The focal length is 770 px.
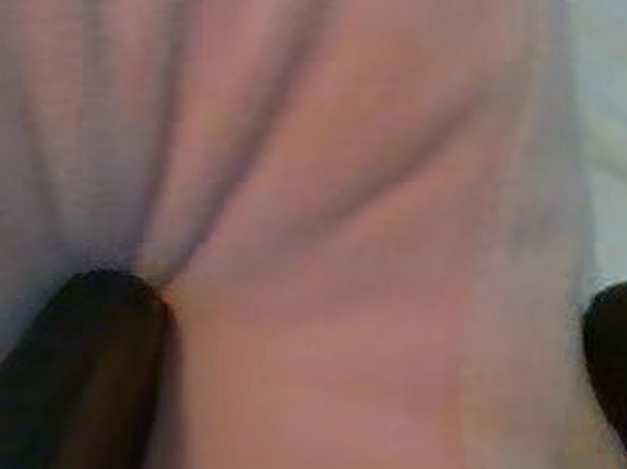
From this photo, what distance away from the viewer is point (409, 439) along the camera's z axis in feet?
0.30

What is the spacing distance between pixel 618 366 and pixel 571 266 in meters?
0.02

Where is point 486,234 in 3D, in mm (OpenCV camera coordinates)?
(22, 0, 98)

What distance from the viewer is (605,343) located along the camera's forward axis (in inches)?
3.70

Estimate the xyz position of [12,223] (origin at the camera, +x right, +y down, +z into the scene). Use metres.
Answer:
(-0.034, -0.001, 0.088)

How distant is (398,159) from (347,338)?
0.077 ft

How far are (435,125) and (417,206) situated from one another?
10 millimetres

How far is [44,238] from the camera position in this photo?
9.1 cm

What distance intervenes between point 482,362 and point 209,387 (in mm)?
34

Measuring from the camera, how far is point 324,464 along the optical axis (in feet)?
0.30

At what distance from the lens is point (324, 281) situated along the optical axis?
98mm

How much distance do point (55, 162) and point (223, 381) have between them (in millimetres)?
33

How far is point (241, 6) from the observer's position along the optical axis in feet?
0.30

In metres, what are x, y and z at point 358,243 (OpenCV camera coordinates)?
(0.006, 0.001, 0.097)

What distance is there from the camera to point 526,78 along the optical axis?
0.331ft

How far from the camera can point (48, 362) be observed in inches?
2.89

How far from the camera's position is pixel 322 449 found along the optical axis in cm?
9.3
